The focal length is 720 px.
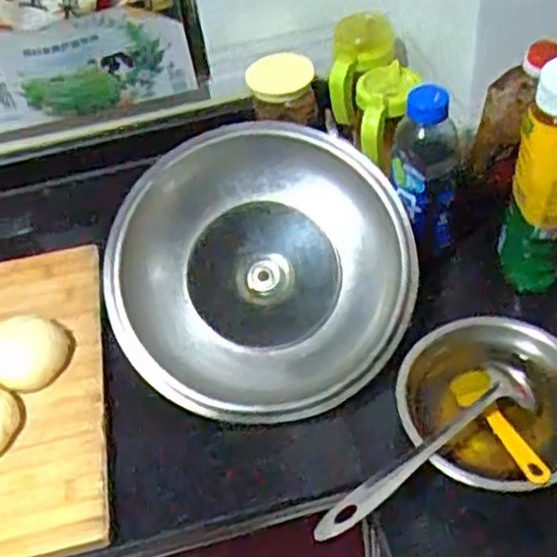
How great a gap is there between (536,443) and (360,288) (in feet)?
0.713

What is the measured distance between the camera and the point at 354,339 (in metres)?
0.700

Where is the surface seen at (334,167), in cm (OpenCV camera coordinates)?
(5.7, -11.3, 72.6)

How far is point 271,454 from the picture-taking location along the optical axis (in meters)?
0.654

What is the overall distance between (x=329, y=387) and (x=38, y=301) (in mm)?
332

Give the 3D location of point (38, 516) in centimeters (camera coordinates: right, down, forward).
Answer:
(-20.4, 20.2, 62.9)

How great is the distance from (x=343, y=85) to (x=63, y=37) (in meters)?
0.313

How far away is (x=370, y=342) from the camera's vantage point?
2.263 ft

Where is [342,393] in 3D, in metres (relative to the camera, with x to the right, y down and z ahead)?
(0.060, 0.108, 0.677)

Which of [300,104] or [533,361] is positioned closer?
[533,361]

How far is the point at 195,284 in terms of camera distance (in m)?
0.749

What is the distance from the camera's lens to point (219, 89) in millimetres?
907

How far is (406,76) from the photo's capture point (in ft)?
2.587

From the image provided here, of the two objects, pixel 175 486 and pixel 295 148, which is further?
pixel 295 148

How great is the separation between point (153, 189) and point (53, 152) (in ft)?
0.782

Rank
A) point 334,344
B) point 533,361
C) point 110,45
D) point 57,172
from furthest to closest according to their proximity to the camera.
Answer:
point 57,172 → point 110,45 → point 334,344 → point 533,361

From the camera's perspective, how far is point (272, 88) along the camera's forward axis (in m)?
0.886

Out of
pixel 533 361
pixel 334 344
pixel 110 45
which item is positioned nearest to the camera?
pixel 533 361

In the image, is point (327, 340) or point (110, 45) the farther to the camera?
point (110, 45)

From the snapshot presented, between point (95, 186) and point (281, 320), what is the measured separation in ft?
1.191

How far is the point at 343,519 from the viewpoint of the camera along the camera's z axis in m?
0.559

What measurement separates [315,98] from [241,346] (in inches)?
12.89

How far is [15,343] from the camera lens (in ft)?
2.366
